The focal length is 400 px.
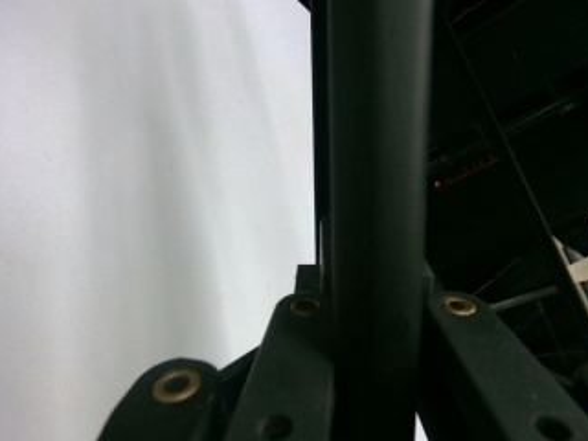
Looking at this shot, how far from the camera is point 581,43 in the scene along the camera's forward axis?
4.298 feet

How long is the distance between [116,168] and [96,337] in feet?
0.280

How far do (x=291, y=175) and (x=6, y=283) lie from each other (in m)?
0.215

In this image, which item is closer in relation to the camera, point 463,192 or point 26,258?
point 26,258

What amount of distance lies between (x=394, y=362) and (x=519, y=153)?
2.010 metres

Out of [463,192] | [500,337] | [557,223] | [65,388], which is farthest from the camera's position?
[463,192]

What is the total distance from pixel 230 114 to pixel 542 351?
1.917m

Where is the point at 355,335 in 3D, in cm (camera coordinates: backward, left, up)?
(-5.7, -0.9, -1.6)

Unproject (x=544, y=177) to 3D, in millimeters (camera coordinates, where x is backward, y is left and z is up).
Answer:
(-1558, -1034, 178)

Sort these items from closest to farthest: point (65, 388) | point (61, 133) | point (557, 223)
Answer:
point (65, 388)
point (61, 133)
point (557, 223)

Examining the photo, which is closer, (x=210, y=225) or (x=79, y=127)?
(x=79, y=127)

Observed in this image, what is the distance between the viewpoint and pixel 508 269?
5.503 feet

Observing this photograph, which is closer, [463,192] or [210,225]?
[210,225]

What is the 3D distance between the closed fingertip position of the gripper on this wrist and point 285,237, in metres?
0.181

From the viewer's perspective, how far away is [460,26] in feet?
5.028

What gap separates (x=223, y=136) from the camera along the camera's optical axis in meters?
0.286

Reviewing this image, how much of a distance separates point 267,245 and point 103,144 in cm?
11.4

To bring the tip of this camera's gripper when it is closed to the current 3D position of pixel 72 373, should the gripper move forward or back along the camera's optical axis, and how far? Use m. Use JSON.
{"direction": "forward", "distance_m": 0.043}

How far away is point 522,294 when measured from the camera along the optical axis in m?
1.483

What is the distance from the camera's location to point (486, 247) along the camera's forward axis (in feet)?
5.121

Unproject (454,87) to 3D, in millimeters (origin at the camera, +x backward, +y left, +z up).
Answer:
(-1466, -612, 507)

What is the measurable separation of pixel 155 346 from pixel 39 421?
0.049 metres

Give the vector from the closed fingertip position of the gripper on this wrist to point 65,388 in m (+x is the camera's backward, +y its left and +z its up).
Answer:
(-0.040, 0.100, -0.055)

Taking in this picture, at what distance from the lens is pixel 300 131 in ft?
1.242

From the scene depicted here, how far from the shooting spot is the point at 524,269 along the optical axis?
1633mm

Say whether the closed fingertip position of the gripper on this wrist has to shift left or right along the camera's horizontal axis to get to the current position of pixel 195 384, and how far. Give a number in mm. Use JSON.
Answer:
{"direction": "left", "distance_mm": 32}

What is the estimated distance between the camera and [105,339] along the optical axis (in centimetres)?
16.8
